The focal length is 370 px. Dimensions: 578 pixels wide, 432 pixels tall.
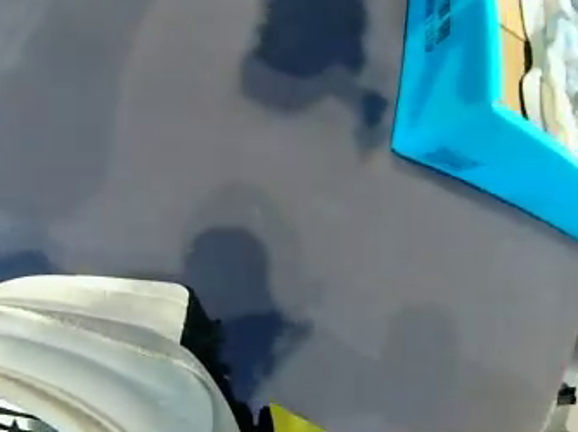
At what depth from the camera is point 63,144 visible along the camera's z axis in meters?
0.27

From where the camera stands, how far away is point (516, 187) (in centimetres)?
28.0

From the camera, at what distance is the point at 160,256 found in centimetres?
28.2

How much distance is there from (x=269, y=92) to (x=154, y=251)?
16.5 cm

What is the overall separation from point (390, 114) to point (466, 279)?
0.17 meters

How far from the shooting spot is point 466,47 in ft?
0.68

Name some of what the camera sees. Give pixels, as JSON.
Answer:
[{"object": "shoe", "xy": [6, 351]}]

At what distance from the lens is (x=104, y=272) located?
0.27 metres

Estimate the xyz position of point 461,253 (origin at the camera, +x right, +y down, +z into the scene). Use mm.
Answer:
(166, 30, 322)

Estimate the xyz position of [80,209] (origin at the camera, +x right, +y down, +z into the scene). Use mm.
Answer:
(-175, -10, 273)

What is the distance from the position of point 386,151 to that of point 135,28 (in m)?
0.25

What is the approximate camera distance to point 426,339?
31.4 cm

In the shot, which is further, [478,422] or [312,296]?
[478,422]

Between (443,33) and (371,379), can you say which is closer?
(443,33)

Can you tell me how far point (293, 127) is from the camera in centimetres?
30.3

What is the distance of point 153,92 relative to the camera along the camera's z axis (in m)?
0.29

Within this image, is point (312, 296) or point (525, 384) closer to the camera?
point (312, 296)

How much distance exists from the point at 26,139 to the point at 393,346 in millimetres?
389
